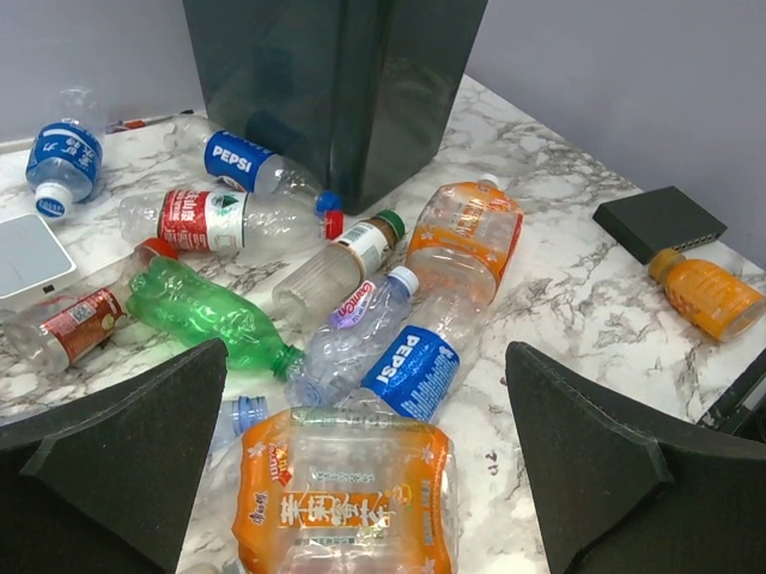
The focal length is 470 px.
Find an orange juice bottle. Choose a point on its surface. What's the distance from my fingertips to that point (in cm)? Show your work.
Where the fingertips would meet: at (365, 352), depth ≈ 14.9 cm
Orange juice bottle: at (703, 292), depth ≈ 51.7 cm
Forward = object depth - fingertip depth = 51.7 - 14.9 = 36.8 cm
Right of the fingertips ≈ 35.9 cm
Down from the fingertips ≈ -1.9 cm
Straight-line distance = sqrt(forward^2 + right^2 + down^2) = sqrt(36.8^2 + 35.9^2 + (-1.9)^2) = 51.4 cm
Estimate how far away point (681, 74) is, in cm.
65.4
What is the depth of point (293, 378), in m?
0.38
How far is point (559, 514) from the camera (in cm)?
10.5
